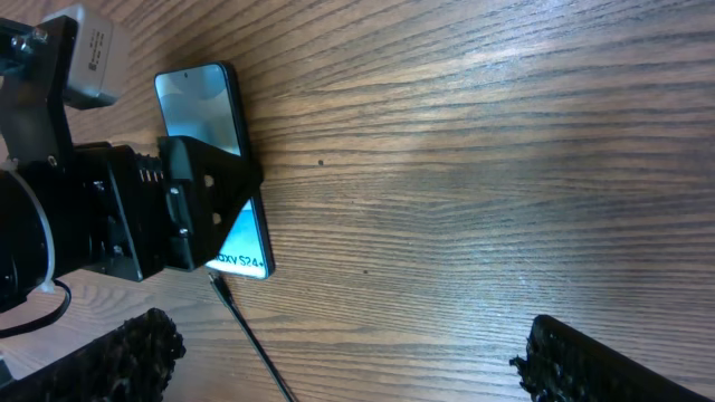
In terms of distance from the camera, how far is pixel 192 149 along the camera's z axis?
0.592 feet

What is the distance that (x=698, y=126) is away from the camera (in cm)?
14.0

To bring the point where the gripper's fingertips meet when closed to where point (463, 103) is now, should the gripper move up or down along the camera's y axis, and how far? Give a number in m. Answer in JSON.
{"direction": "up", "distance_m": 0.082}

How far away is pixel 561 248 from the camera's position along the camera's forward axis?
0.179 m

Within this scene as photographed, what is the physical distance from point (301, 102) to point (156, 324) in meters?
0.162

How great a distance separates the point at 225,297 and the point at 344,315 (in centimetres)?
11.8

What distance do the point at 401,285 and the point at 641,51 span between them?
166mm

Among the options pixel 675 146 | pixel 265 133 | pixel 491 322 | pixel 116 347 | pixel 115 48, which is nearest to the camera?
pixel 116 347

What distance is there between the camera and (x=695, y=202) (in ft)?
0.487

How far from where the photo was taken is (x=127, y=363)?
0.075m

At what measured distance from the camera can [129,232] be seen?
0.166 m

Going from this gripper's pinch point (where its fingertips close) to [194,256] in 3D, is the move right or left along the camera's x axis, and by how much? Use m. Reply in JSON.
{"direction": "left", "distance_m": 0.080}

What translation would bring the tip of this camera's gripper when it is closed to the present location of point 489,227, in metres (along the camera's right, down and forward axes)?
(0.072, -0.020, 0.097)

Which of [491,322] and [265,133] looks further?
[265,133]

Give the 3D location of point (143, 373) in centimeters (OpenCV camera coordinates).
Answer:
(-4.8, 4.0, 8.1)

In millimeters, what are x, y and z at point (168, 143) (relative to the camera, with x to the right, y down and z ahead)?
(-91, -27, 176)

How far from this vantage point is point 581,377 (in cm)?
7.4

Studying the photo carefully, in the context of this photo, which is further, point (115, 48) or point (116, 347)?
point (115, 48)

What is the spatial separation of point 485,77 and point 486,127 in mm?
24

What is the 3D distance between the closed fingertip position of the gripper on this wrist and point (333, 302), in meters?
0.172

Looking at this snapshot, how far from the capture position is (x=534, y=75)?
160mm

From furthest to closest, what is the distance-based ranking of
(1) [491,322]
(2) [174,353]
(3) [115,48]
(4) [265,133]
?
1. (4) [265,133]
2. (1) [491,322]
3. (3) [115,48]
4. (2) [174,353]

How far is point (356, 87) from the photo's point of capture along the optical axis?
0.200 meters

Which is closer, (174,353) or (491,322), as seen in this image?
(174,353)

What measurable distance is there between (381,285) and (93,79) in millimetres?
195

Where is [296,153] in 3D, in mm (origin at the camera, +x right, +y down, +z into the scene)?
(-37, -30, 234)
